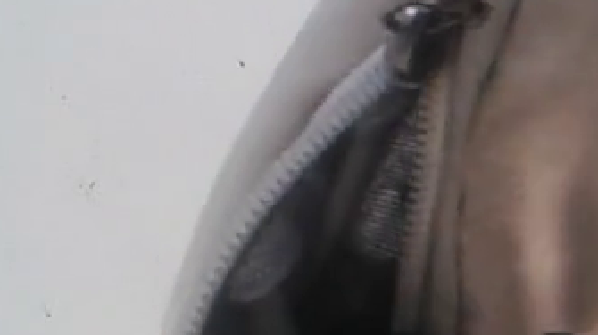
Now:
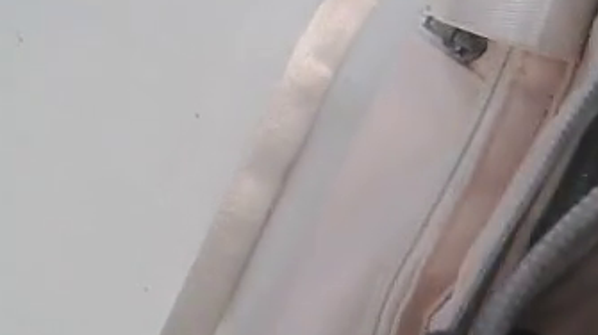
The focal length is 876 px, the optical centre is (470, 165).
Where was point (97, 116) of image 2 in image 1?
out of view
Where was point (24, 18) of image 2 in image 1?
[29, 303]
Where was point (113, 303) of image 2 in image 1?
out of view
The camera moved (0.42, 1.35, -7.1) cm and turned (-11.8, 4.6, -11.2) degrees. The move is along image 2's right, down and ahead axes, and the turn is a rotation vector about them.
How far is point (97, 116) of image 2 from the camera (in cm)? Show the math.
In image 1: out of view, so can't triangulate
Depth ≈ 37.3 cm
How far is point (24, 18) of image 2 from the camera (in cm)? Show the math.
In image 1: (29, 303)
Lens distortion: too large to triangulate
Depth ≈ 39.0 cm
